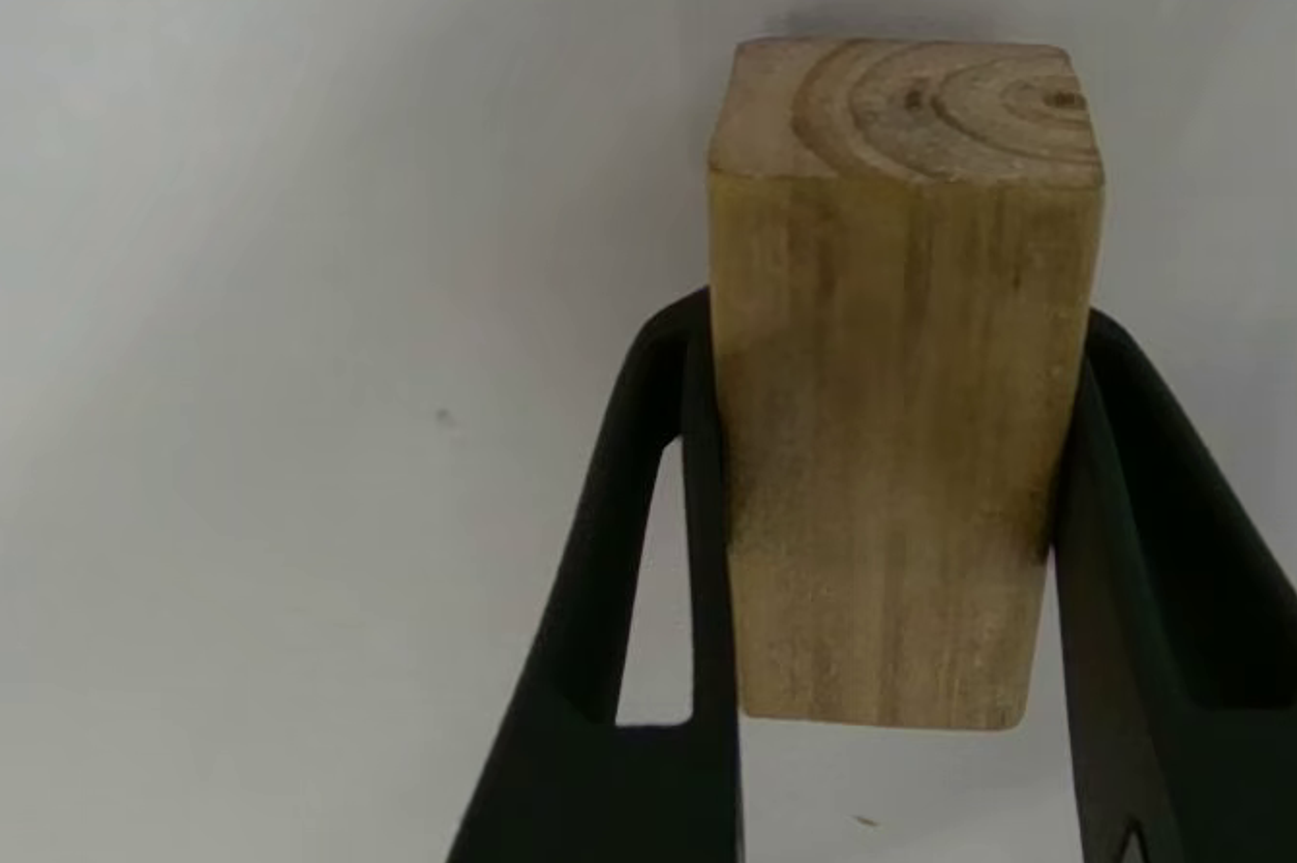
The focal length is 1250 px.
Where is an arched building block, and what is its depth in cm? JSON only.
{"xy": [895, 407], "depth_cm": 10.1}
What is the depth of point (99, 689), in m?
0.186
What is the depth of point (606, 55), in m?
0.123
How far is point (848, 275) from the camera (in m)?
0.095
